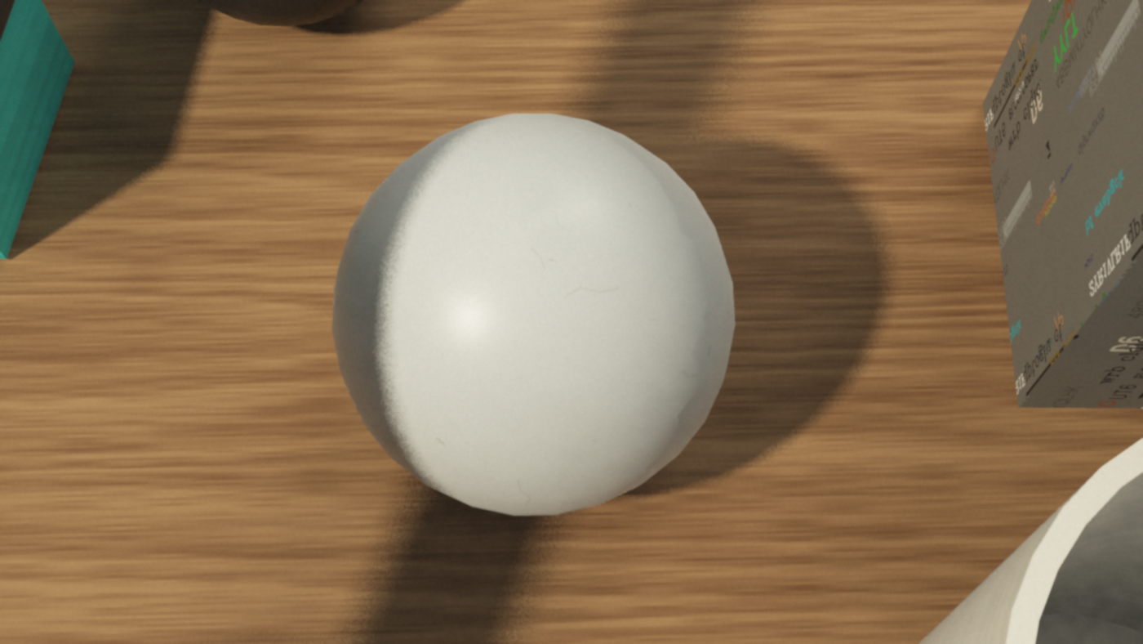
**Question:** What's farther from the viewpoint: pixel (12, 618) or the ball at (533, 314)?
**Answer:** pixel (12, 618)

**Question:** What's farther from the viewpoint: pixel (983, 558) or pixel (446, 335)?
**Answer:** pixel (983, 558)

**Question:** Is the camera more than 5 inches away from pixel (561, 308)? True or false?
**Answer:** true

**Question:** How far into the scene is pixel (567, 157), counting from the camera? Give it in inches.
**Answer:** 9.1

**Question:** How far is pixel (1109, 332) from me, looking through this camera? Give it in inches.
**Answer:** 9.8

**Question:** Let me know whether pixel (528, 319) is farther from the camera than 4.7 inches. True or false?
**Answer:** true

